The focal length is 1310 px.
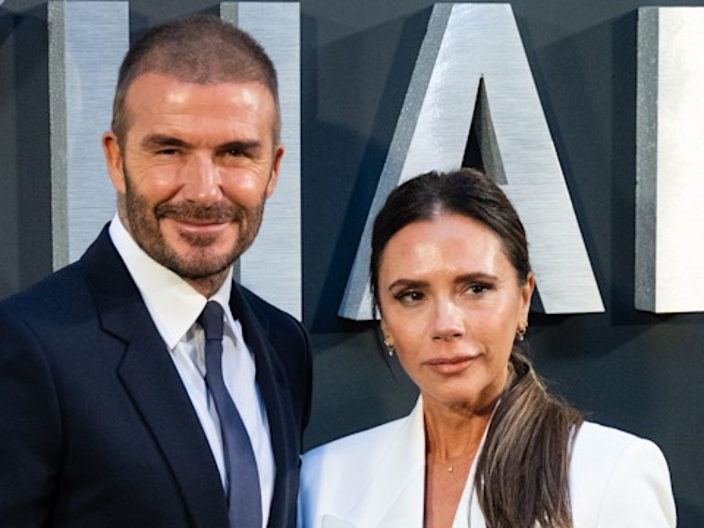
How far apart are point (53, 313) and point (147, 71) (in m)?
0.36

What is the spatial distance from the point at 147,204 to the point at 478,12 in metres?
1.24

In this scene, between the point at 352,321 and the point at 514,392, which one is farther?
the point at 352,321

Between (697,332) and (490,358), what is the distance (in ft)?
4.13

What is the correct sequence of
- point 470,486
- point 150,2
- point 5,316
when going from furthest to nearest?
point 150,2 → point 470,486 → point 5,316

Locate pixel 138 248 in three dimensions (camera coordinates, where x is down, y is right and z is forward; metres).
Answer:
(-0.02, -0.31, 1.87)

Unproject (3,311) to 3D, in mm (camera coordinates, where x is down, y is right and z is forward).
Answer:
(63, -460, 1715)

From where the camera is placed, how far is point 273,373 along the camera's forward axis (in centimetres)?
209

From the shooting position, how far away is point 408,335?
2029 mm

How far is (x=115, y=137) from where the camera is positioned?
1.86m

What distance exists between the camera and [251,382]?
203cm

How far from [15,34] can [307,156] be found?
0.66 metres

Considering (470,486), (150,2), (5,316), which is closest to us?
(5,316)

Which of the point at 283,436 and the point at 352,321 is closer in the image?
the point at 283,436

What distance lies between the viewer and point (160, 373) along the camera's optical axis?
1.82 metres

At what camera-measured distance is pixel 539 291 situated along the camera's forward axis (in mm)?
2904

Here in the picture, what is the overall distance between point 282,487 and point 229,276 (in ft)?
1.08

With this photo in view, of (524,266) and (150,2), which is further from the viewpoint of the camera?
(150,2)

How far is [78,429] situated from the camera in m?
1.72

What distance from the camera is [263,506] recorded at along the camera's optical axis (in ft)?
6.31

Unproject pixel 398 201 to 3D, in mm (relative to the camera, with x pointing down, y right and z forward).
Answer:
(-101, 75, 2112)

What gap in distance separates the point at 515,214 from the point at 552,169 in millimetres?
817

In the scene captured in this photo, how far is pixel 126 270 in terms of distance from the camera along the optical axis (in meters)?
1.88
